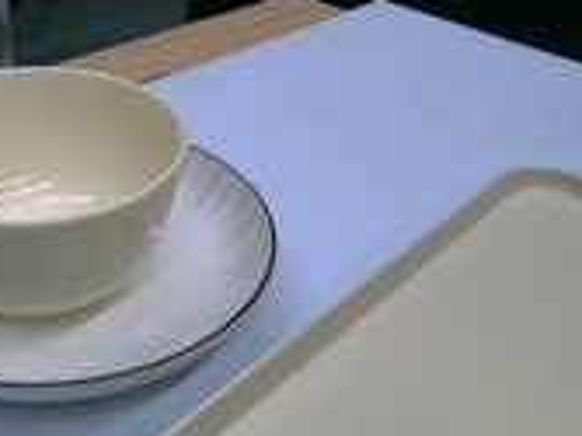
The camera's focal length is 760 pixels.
Query: From the camera, how far is the cream bowl at pixel (22, 179)? (Unit: centimetres) Format: JSON
Result: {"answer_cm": 34.0}
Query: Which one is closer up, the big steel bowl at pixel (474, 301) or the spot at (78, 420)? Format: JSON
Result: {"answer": null}
